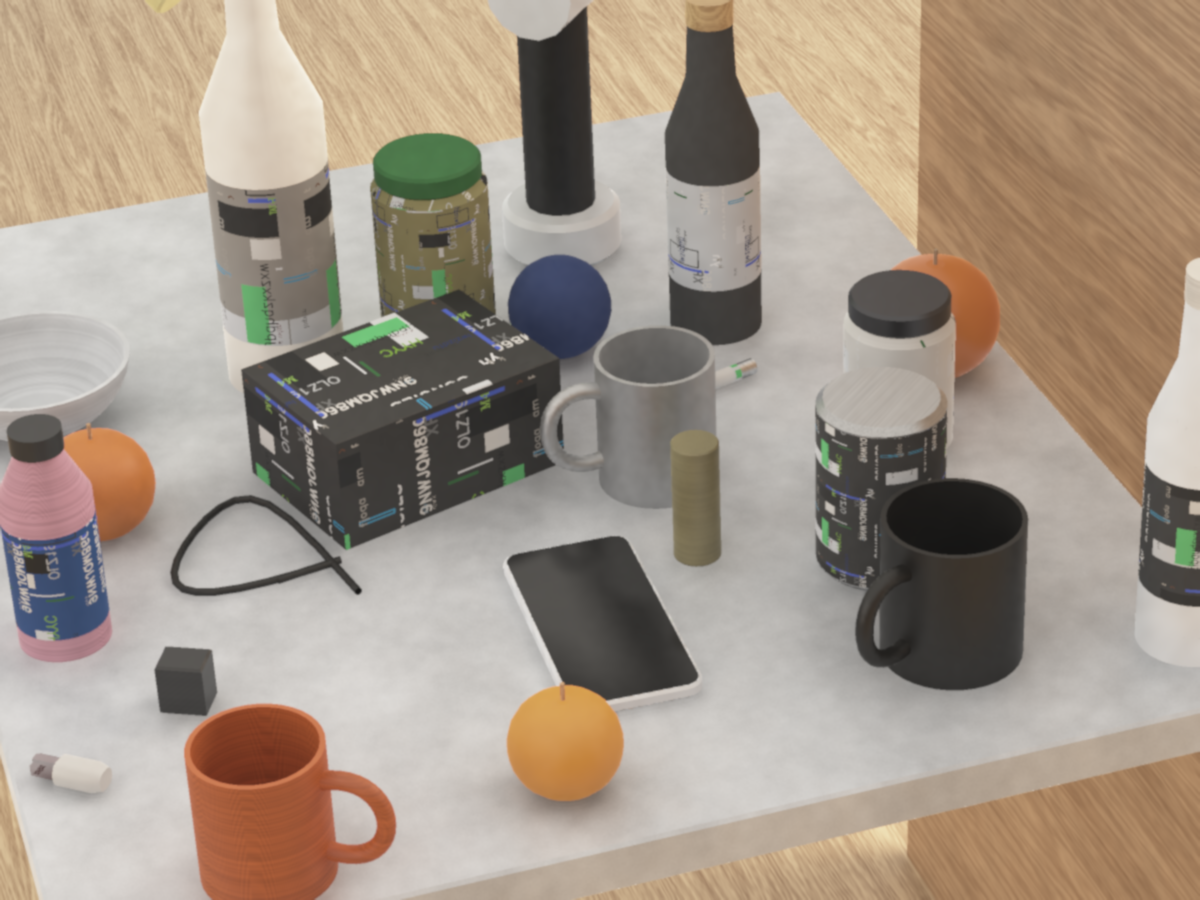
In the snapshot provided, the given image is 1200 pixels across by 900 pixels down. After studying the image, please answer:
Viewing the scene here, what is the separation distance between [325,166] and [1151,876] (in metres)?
0.81

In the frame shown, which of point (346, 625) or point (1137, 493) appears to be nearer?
point (346, 625)

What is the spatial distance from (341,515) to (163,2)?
1.638 ft

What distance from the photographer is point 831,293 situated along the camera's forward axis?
2.13m

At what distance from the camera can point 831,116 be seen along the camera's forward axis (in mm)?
4094

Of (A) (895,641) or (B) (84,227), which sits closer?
(A) (895,641)

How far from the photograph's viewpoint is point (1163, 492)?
1712 mm

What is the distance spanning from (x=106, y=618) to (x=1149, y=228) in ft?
2.41

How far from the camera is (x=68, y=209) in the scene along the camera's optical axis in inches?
155.67

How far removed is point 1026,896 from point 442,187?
88.3 centimetres

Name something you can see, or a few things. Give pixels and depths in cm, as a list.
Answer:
- box (400, 417): 187.2 cm
- bottle (52, 546): 176.4 cm

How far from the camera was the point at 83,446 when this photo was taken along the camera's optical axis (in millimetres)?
1880

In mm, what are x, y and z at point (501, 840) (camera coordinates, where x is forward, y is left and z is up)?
(1655, 51, -201)

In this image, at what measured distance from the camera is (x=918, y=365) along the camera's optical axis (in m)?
1.90

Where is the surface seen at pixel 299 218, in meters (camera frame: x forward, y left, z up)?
(1.977, 0.185, 0.142)

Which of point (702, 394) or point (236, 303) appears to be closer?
point (702, 394)

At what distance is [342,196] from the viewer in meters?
2.28

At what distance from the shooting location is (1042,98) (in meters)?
2.22
